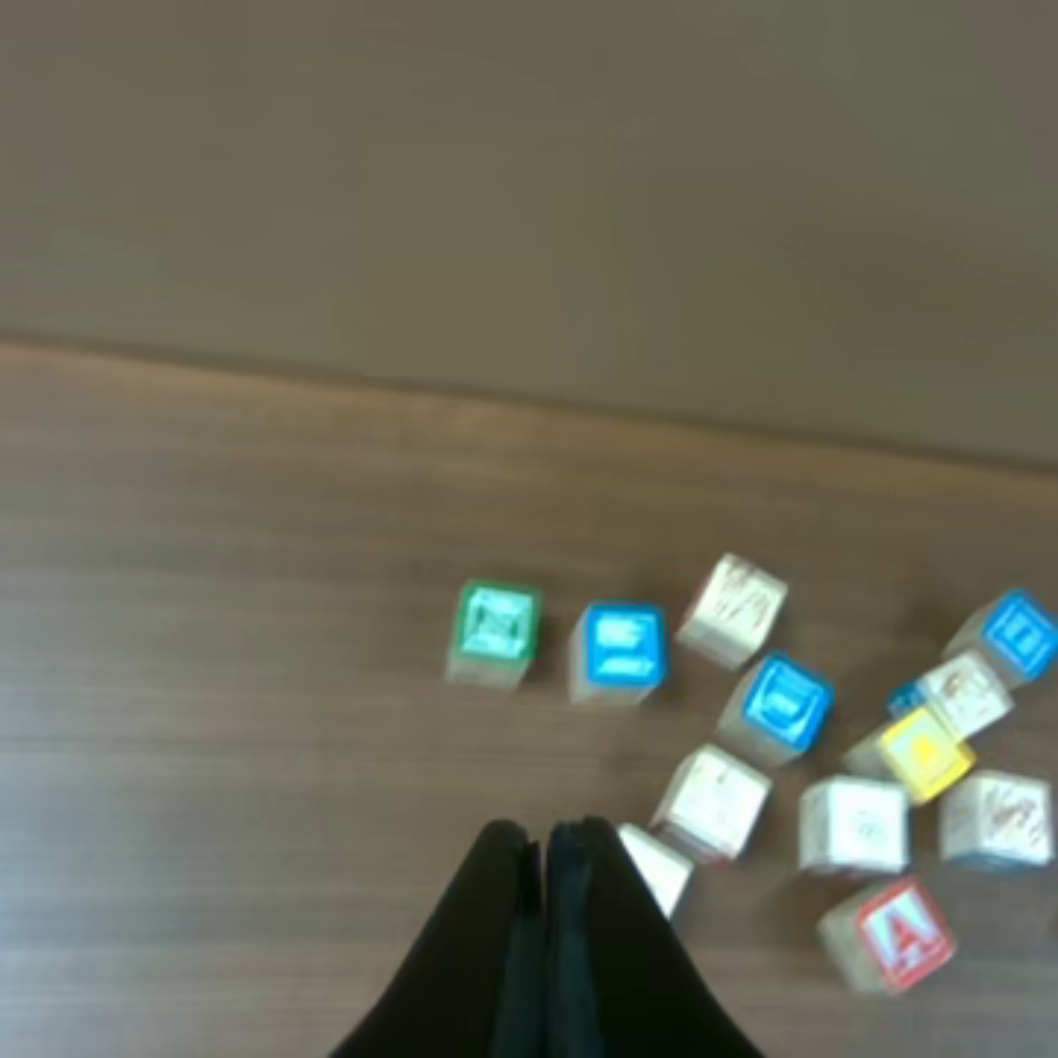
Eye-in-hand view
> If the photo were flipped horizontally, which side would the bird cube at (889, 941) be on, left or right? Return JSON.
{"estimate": "left"}
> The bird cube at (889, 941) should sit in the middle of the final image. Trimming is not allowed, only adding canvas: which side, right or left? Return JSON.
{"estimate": "right"}
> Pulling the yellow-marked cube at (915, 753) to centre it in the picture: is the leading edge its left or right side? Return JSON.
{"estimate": "left"}
